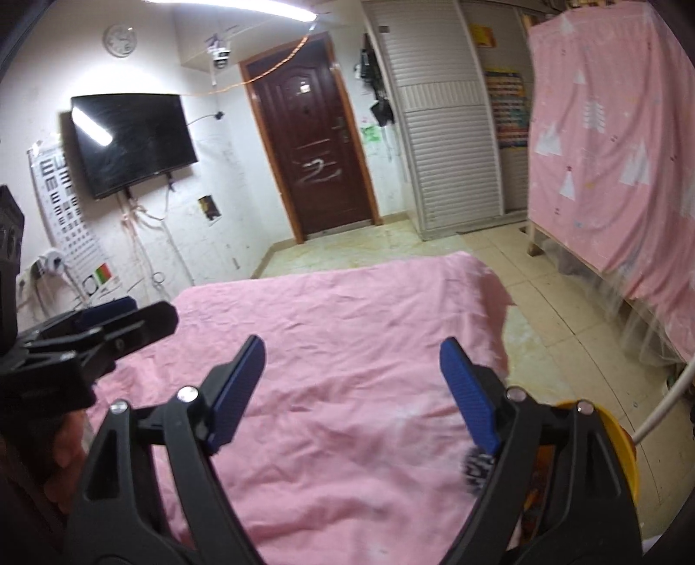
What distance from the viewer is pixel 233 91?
1.978m

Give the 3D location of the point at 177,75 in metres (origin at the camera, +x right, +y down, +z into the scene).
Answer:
(-1.346, -1.528, 1.285)

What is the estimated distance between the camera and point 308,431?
189 millimetres

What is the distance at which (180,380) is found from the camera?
0.888 feet

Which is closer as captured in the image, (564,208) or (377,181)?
(564,208)

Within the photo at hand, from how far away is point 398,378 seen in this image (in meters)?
0.215

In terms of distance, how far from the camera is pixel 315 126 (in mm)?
2260

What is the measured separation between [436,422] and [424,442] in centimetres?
1.8

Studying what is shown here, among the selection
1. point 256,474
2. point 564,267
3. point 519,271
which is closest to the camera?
point 256,474

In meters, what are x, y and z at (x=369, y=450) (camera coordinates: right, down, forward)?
(0.013, 0.126, 0.161)

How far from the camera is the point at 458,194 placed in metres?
1.927

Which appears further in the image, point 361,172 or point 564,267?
point 361,172

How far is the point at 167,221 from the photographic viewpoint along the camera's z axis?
1.274m

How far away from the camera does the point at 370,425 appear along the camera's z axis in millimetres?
175

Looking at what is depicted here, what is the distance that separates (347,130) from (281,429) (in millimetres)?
2547

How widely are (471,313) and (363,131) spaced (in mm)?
2412

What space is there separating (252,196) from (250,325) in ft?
8.198
